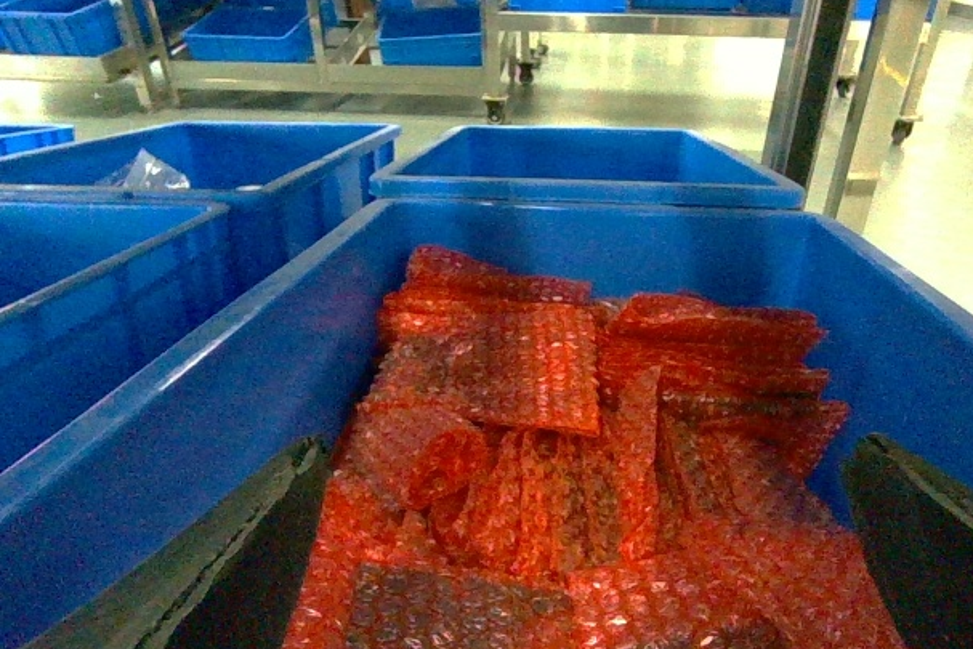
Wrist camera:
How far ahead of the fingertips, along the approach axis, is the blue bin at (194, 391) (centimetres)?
12.0cm.
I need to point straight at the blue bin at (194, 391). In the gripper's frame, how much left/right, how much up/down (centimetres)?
13.8cm to the left; 8.1cm down.
